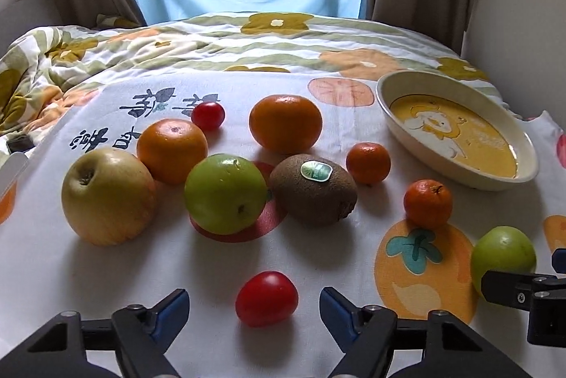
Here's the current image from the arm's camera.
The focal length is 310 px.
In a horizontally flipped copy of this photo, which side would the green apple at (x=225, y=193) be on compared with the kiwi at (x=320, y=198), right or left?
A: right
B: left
A
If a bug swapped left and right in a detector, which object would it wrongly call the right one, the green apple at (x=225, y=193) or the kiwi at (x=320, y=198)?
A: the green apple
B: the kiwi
A
